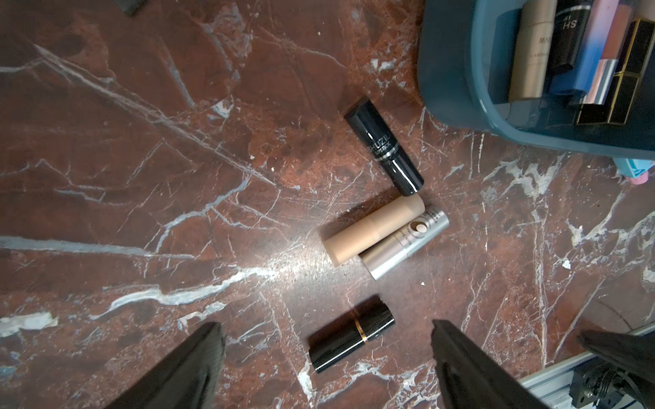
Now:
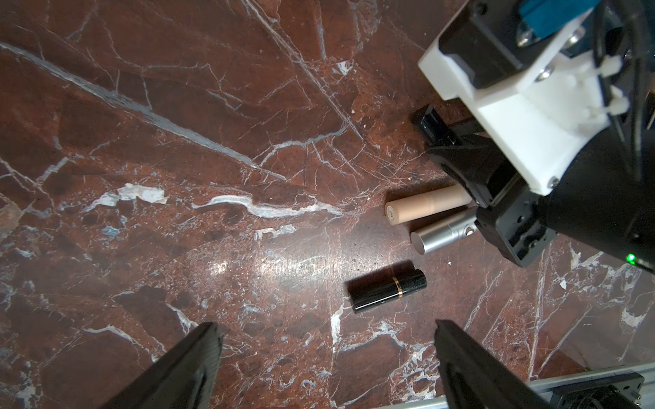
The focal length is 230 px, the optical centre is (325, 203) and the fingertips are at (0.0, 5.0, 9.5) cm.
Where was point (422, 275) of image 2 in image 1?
[387, 312]
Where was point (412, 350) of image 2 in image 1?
[402, 379]
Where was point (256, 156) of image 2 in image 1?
[147, 243]
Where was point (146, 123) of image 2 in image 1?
out of view
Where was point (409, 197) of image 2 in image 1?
[344, 230]
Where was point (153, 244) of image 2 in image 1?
[62, 368]
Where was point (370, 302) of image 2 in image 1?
[335, 355]
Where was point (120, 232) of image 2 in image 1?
[17, 368]
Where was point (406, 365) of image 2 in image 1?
[399, 394]
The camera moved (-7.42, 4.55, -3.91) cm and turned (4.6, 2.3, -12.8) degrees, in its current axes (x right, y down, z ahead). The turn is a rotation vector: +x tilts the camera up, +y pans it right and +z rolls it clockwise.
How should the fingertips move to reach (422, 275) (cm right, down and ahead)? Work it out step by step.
In image 1: (387, 312)
Lens distortion: small
Corrected for the turn = (387, 312) rotated by (-4.6, -2.3, 12.8) degrees = (351, 345)
Disparity in x = 351 - 422 = -71 px
Pixels from centre = 351 - 325 = 26 px
Depth = (focal length * move right - pixels from centre * move ahead) / disparity = (230 * (-7.42) - 26 * (-3.91)) / (-71) = (-1706.6 - (-101.66)) / (-71) = -1604.94 / (-71) = 22.6 cm
Right of the camera: about 9.5 cm
Down from the camera: about 6.7 cm
Offset = (right, down, depth) - fingertips = (9.5, 6.7, 22.6) - (0.0, 5.0, 9.5) = (9.5, 1.7, 13.1) cm
Between the fingers? no
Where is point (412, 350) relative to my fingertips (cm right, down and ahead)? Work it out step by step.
In image 1: (402, 379)
Lens distortion: small
Corrected for the turn = (402, 379) rotated by (-4.6, -2.3, 12.8) degrees = (352, 421)
Disparity in y = 421 - 350 = 71 px
Pixels from centre = 421 - 203 = 218 px
Depth = (focal length * move down - pixels from centre * move ahead) / disparity = (230 * 4.55 - 218 * (-3.91)) / 71 = (1046.5 - (-852.38)) / 71 = 1898.88 / 71 = 26.7 cm
Right of the camera: about 10.2 cm
Down from the camera: about 16.0 cm
Offset = (right, down, depth) - fingertips = (10.2, 16.0, 26.7) - (0.0, 5.0, 9.5) = (10.2, 11.0, 17.2) cm
Between the fingers? no
